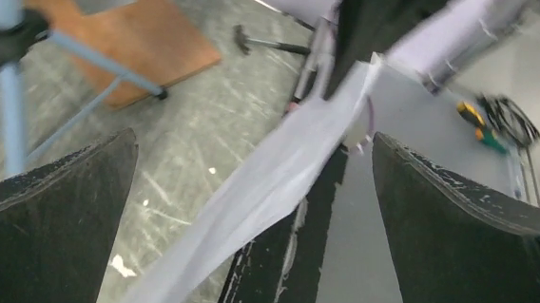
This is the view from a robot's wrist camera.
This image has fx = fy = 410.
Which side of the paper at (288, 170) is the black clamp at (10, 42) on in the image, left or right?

left

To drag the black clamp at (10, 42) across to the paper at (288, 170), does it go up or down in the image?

down

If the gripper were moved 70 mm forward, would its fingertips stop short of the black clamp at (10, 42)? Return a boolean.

True

